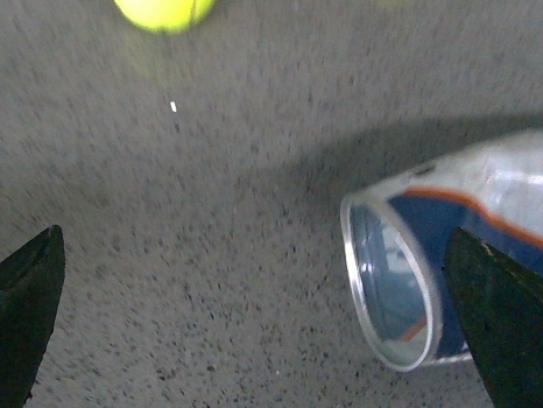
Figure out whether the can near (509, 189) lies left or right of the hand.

right

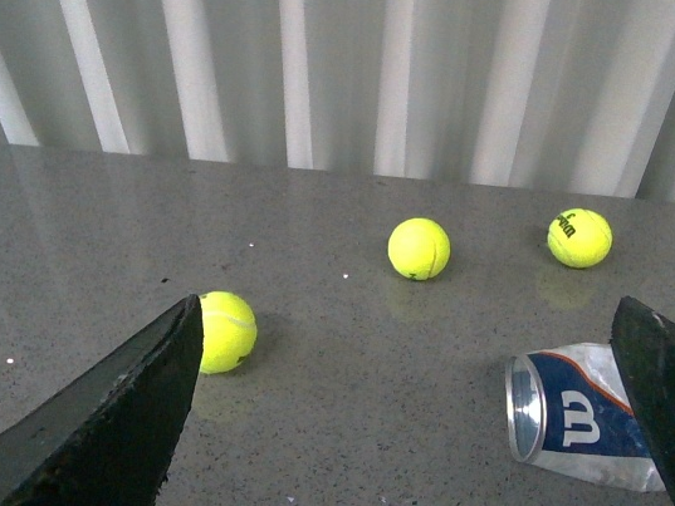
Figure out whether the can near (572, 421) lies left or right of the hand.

right

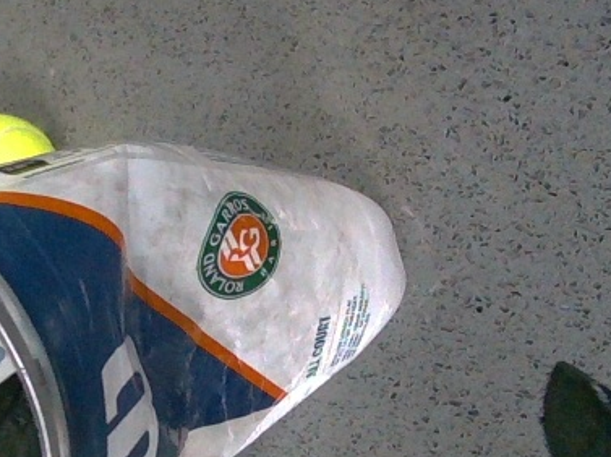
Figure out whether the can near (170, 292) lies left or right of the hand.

left

